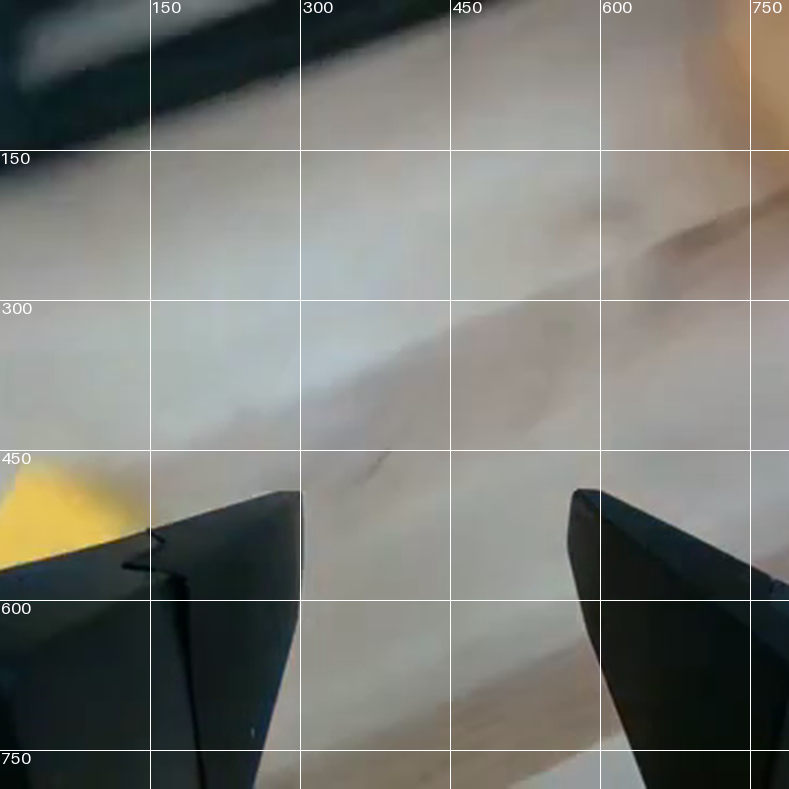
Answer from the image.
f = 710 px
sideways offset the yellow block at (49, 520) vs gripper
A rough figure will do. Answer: In the left-right direction, the yellow block at (49, 520) is displaced from the claw by 10 cm to the left.
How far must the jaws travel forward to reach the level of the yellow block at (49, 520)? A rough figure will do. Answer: For the fingertips to be even with the yellow block at (49, 520), the arm must advance 7 cm.
